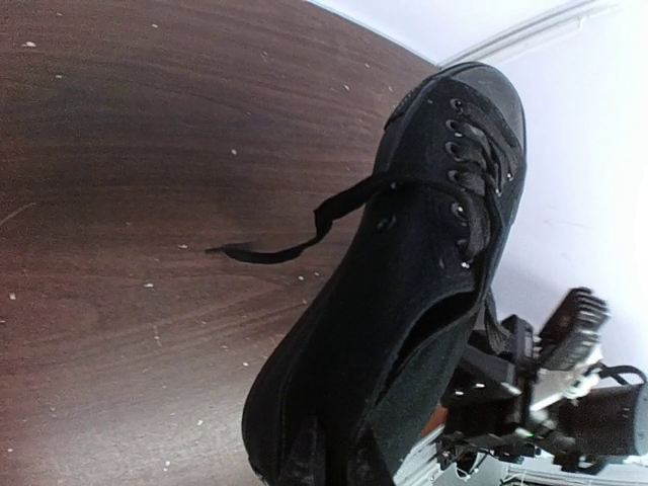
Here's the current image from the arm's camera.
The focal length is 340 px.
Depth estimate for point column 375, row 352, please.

Roughly 9.2cm.

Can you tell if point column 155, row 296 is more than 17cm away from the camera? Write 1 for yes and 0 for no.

1

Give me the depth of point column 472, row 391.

Depth: 21.5cm.

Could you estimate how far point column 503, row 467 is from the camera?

63.0cm from the camera.

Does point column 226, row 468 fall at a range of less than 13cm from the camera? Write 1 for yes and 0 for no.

0

